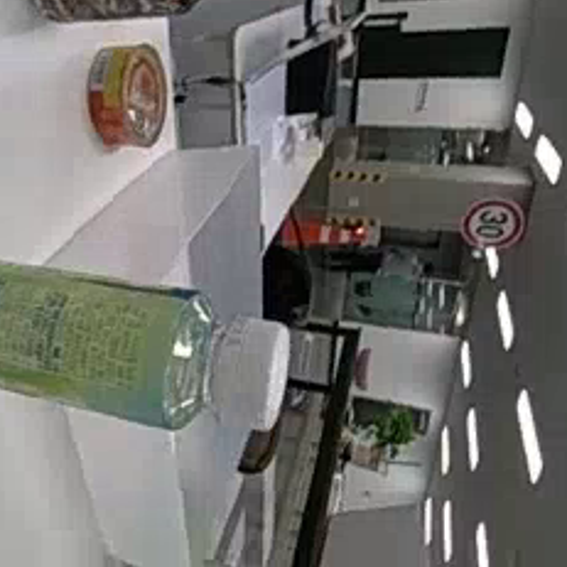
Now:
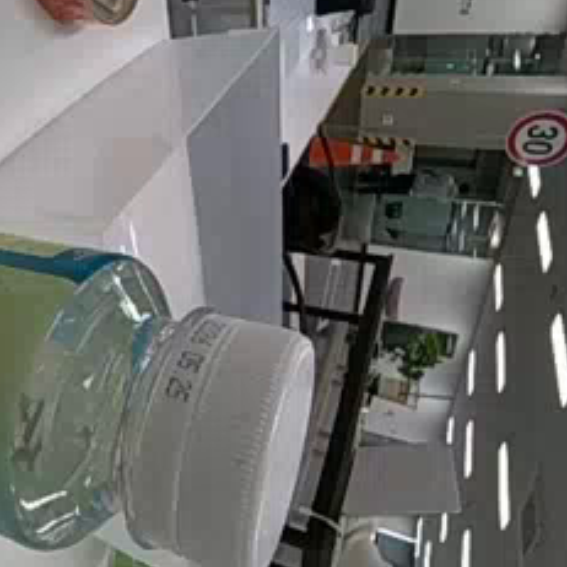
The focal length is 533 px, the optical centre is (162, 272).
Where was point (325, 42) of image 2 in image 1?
[293, 138]
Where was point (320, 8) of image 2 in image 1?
[288, 109]
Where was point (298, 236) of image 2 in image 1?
[272, 309]
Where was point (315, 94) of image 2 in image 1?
[287, 183]
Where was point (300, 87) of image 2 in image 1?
[274, 176]
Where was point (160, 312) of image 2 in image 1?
[213, 320]
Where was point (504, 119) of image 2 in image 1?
[459, 204]
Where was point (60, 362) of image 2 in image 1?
[178, 334]
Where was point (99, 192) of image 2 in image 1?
[145, 263]
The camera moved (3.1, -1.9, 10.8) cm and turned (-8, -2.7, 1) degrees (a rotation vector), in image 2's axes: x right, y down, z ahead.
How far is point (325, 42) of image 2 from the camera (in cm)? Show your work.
Match in image 1: (293, 138)
Lens distortion: small
Corrected for the turn = (293, 138) rotated by (8, 2.7, -1) degrees = (324, 50)
Parallax in y = 50 - 42 = 8 px, too small to triangulate
Depth ≈ 140.1 cm
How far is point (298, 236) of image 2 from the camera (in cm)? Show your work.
Match in image 1: (272, 309)
Lens distortion: small
Corrected for the turn = (272, 309) rotated by (8, 2.7, -1) degrees = (299, 232)
Parallax in y = 232 - 236 = -4 px, too small to triangulate
Depth ≈ 179.5 cm
